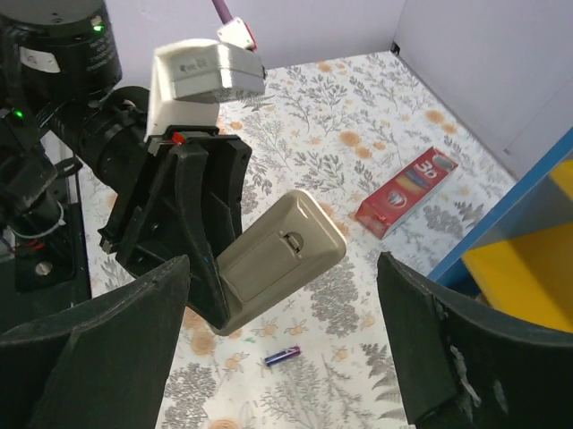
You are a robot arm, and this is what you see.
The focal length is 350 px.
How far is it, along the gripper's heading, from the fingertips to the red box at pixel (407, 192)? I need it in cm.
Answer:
~29.5 centimeters
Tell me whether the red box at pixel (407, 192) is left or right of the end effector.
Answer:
right
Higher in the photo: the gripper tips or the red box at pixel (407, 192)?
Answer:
the red box at pixel (407, 192)
